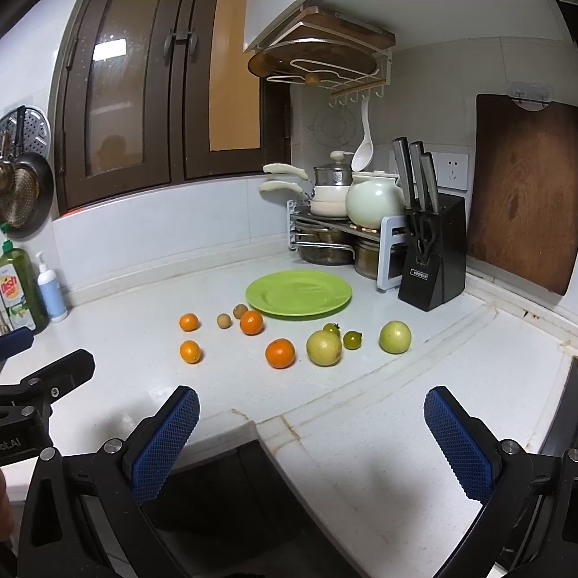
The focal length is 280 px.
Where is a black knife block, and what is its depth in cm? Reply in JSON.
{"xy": [432, 279], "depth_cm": 49.4}
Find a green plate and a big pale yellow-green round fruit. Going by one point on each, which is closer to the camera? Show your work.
Green plate: at (302, 291), depth ≈ 59.8 cm
Big pale yellow-green round fruit: at (324, 348), depth ≈ 36.6 cm
Comparison: 36.6 < 59.8
Closer to the camera: big pale yellow-green round fruit
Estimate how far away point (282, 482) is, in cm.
26.8
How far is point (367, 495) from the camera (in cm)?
21.0
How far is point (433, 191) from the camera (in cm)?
39.9
